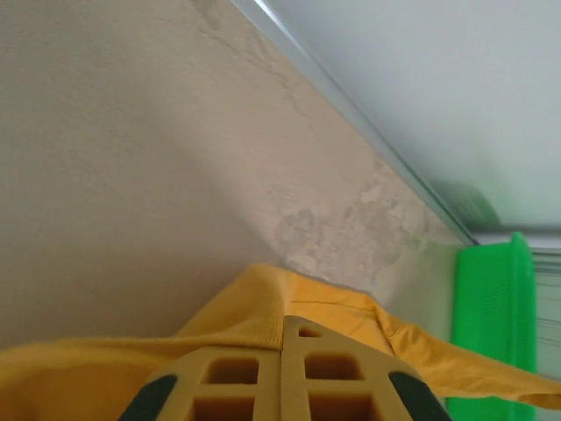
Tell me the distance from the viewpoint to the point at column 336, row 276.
13.6in
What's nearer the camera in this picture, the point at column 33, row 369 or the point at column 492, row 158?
The point at column 33, row 369
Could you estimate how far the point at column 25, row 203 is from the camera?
6.2in
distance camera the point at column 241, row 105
10.2in
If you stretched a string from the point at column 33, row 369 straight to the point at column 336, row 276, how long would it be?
10.2in
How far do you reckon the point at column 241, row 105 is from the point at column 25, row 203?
6.1in
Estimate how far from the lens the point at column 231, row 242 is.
9.7in
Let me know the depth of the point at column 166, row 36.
8.4in
